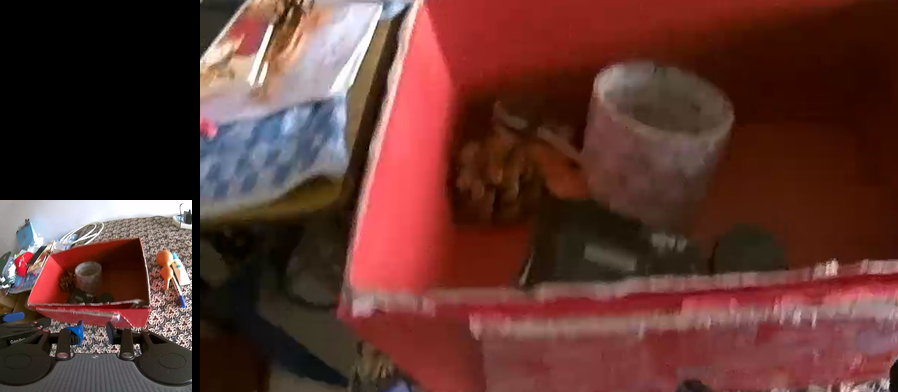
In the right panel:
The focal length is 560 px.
**What would you say the width of the grey cylinder at 654,143 is?
[A] 1.7 centimeters
[B] 3.5 centimeters
[C] 7.4 centimeters
[D] 15.4 centimeters**
C

**How far is the grey cylinder at 654,143 from me, looking through this camera?
[A] 27.1 centimeters
[B] 114.1 centimeters
[C] 55.6 centimeters
[D] 13.2 centimeters**
A

